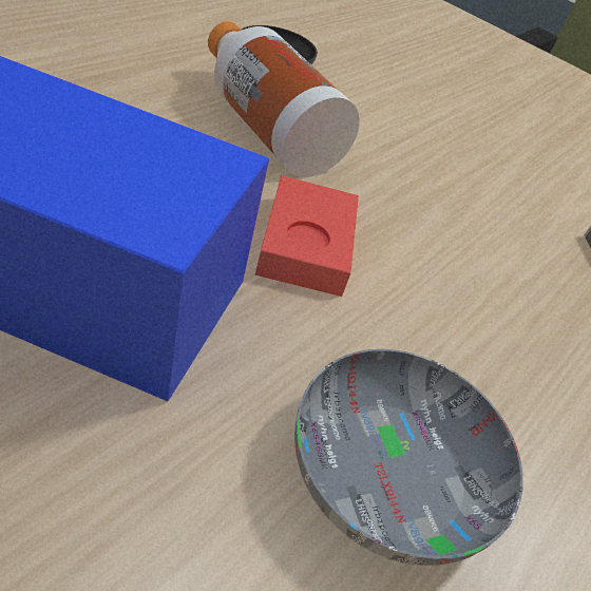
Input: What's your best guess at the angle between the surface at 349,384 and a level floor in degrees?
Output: 46 degrees
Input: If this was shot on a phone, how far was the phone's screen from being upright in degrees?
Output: 44 degrees
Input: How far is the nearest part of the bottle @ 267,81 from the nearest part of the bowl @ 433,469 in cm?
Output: 17.1 cm
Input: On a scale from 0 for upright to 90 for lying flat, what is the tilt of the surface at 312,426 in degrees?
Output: 51 degrees
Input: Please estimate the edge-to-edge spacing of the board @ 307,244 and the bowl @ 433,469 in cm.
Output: 6.1 cm
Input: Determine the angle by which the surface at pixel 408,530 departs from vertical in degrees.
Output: 90 degrees
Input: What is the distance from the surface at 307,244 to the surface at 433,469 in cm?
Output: 14.7 cm
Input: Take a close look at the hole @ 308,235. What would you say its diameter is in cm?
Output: 2.7 cm
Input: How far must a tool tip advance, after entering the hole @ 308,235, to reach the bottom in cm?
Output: 0.4 cm
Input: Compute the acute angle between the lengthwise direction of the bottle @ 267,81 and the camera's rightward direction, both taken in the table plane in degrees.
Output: 58 degrees
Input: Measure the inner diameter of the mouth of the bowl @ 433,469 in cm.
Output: 10.1 cm
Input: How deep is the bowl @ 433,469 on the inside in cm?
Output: 2.4 cm
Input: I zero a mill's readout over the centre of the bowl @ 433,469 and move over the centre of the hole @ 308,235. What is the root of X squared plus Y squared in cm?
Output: 14.5 cm
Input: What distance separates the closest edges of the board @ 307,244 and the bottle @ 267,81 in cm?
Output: 1.9 cm
